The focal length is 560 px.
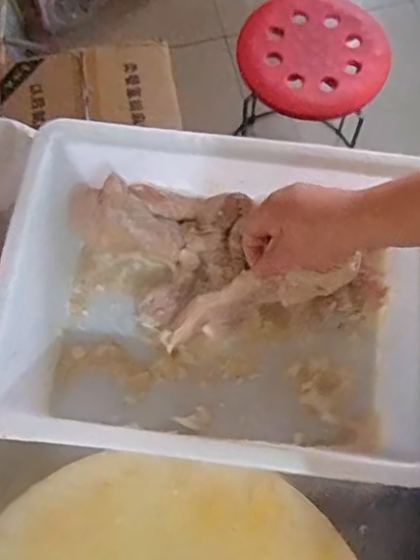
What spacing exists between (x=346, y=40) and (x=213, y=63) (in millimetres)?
494

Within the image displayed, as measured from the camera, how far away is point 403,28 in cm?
158.5

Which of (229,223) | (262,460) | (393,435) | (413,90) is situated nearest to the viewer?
(262,460)

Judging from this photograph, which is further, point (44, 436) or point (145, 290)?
point (145, 290)

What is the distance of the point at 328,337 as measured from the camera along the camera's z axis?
61.3cm

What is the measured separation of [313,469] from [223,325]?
0.204 metres

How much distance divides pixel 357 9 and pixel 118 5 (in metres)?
0.820

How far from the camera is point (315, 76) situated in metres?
1.146

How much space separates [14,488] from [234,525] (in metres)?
0.589

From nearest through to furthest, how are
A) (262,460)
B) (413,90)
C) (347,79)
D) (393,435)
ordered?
(262,460) < (393,435) < (347,79) < (413,90)

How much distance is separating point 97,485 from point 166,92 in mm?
809

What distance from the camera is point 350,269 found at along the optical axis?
1.755 ft

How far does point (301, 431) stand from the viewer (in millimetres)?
602

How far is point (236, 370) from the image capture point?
619 mm

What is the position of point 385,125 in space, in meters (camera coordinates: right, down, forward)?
(0.490, -0.430, 1.561)

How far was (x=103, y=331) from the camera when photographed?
640mm

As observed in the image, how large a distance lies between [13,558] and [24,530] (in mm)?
25

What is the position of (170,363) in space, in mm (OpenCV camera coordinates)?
(-43, 93, 615)

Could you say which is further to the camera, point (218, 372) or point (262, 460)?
point (218, 372)

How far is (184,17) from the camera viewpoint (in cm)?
176.1

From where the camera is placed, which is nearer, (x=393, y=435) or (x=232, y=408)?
(x=393, y=435)

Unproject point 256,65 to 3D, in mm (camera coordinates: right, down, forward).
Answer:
(94, -426, 1134)

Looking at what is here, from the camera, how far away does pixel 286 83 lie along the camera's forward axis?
1141mm
